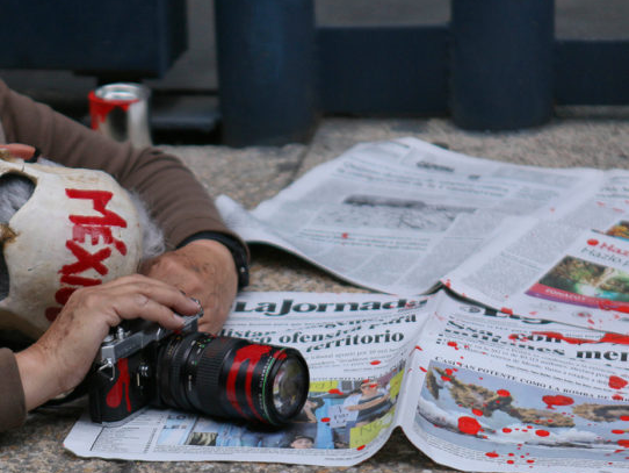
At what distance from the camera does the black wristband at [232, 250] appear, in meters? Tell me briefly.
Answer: Its depth is about 1.41 m.
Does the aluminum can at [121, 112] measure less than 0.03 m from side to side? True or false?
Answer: false
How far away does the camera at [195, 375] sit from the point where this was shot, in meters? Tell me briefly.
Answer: 1.19 m.
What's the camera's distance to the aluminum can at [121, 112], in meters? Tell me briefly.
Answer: Roughly 1.85 m from the viewpoint.
